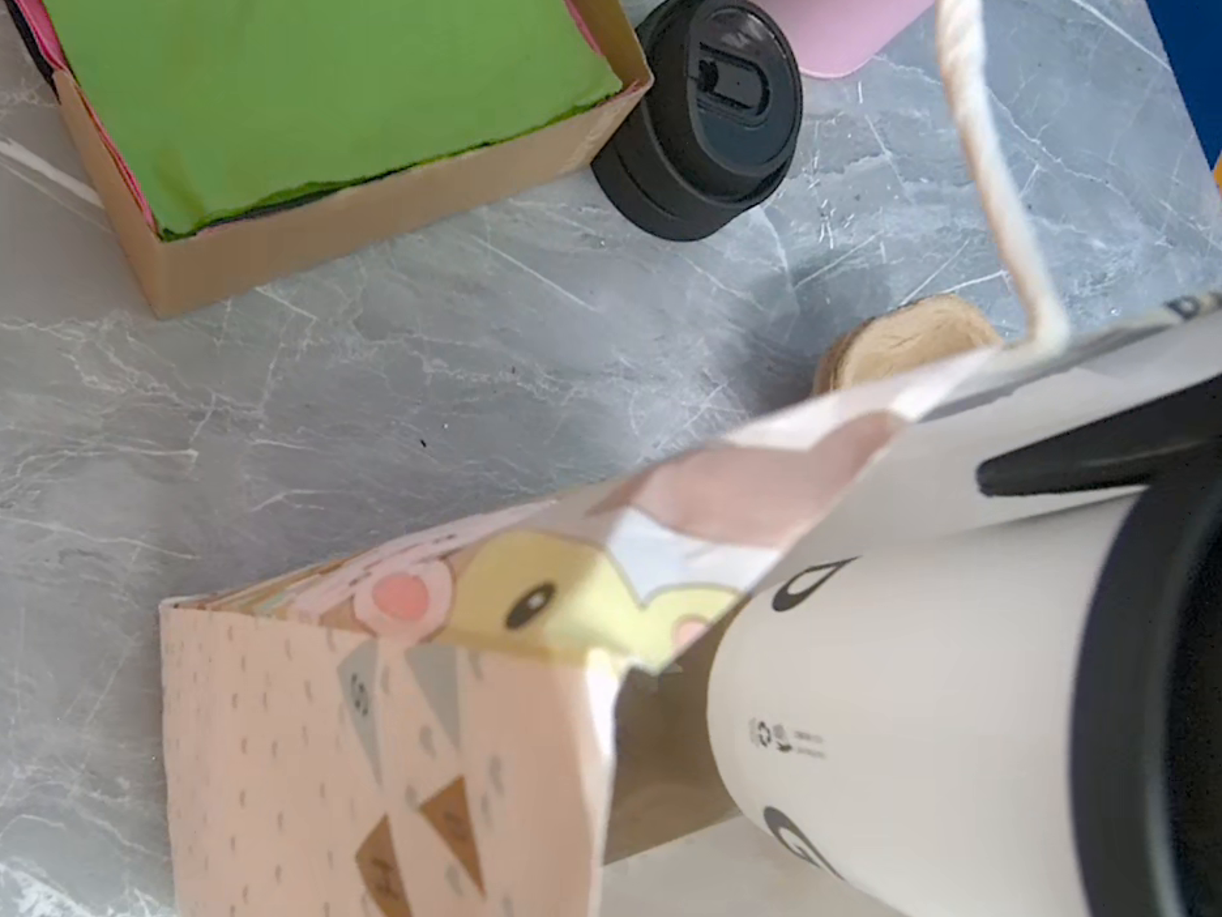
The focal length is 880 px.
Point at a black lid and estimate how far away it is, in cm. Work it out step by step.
Pixel: (695, 156)
Opposite edges: (645, 98), (794, 147)
Apparent size = √((794 − 645)² + (147 − 98)²) = 157 px
Real size ≈ 6.9 cm
Depth = focal length × real size ÷ apparent size = 880 × 6.9 ÷ 157 = 38.7 cm
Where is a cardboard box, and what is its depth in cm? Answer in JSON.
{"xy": [225, 259], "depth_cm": 30.4}
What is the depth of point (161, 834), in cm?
30.2
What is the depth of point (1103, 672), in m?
0.114
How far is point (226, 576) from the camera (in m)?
0.320
